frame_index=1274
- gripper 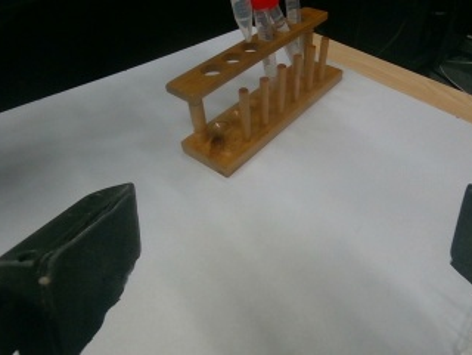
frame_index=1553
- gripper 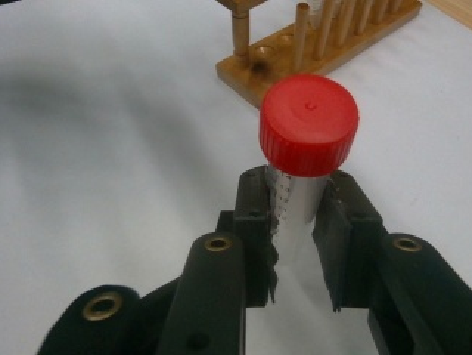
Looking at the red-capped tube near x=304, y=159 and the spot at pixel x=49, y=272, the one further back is the spot at pixel x=49, y=272.
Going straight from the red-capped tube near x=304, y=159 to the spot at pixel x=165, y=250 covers 17.5 cm.
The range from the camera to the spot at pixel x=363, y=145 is 25.0 cm.
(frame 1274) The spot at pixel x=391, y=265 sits 24.4 cm from the camera.
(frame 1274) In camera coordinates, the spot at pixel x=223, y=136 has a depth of 35.0 cm.
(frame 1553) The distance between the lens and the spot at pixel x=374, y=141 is 25.2 cm.
